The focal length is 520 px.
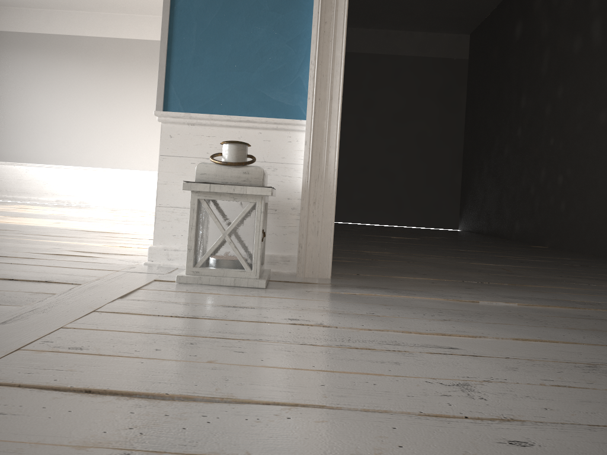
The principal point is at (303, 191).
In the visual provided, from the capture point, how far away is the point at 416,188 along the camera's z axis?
8.01m

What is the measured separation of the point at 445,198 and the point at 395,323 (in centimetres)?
700

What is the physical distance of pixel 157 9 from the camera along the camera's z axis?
7.79 meters

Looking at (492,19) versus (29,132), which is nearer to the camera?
(492,19)

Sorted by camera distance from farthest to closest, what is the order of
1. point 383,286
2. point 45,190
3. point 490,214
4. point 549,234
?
point 45,190 > point 490,214 > point 549,234 > point 383,286

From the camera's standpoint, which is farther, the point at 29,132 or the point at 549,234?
the point at 29,132

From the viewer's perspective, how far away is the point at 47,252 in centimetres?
221

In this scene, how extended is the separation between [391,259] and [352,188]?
517 centimetres

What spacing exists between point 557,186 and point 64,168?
6.84 m

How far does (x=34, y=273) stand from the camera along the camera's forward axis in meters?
1.67

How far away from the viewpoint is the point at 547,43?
17.3ft

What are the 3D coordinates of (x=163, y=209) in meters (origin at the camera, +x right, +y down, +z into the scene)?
(-0.54, 0.07, 2.02)

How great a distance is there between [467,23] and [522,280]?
615 cm

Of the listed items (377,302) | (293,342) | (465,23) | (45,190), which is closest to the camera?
(293,342)

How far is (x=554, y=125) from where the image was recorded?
16.4ft

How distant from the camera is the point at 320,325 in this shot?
121cm

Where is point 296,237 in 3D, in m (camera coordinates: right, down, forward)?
(-0.03, 0.18, 2.01)

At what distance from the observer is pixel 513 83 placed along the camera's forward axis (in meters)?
6.12

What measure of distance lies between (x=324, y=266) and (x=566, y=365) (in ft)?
3.46

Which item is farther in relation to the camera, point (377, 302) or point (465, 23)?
point (465, 23)

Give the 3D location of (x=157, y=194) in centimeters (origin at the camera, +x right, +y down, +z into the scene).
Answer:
(-56, 1, 202)

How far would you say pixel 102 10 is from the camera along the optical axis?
315 inches

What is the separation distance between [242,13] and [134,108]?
652 cm
